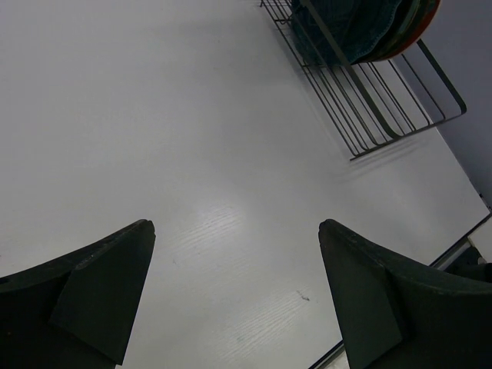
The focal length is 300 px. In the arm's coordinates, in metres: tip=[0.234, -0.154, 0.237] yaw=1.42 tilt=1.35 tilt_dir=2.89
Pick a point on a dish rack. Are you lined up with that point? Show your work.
Dish rack: at (377, 115)
Spot straight below the gripper: (167, 282)
Error right in the image ≈ 0.283 m
Error up in the image ≈ 0.254 m
Image right, in the arm's axes = (cos(yaw), sin(yaw)) = (cos(1.42), sin(1.42)) = (0.150, 0.989)
Image up, in the arm's axes = (-sin(yaw), cos(yaw)) = (-0.989, 0.150)
Move = error right · image right + error up · image up = 0.283 · (0.150, 0.989) + 0.254 · (-0.989, 0.150) = (-0.209, 0.318) m
New position = tip + move = (0.234, -0.154) + (-0.209, 0.318) = (0.025, 0.164) m
Length of the move = √((-0.209)² + 0.318²) = 0.381 m
Lined up (within 0.02 m)? 0.381 ≥ 0.02, so no
